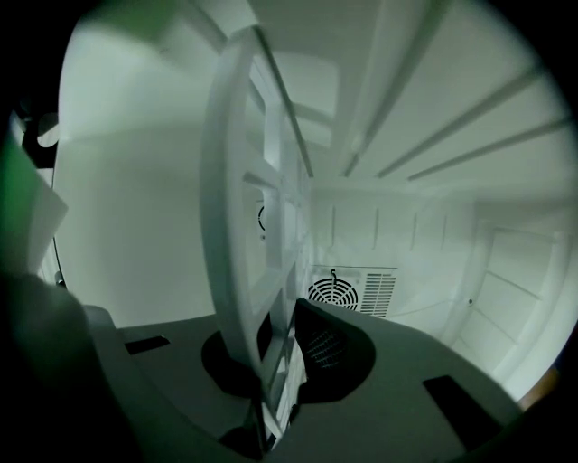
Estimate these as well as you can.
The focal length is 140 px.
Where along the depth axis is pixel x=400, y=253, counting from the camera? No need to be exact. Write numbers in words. Sixteen centimetres.
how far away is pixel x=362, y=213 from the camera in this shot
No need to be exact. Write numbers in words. Seventeen centimetres.
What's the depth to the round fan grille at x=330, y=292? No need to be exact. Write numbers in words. Nineteen centimetres.
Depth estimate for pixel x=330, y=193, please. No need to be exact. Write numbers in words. Eighteen centimetres.
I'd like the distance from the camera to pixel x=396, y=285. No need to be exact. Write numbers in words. Seventeen centimetres.
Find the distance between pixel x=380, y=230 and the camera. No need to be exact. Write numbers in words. Seventeen centimetres.
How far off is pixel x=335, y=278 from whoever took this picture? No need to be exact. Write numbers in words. Eighteen centimetres.
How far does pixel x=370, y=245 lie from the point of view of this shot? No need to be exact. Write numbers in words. Seventeen centimetres.
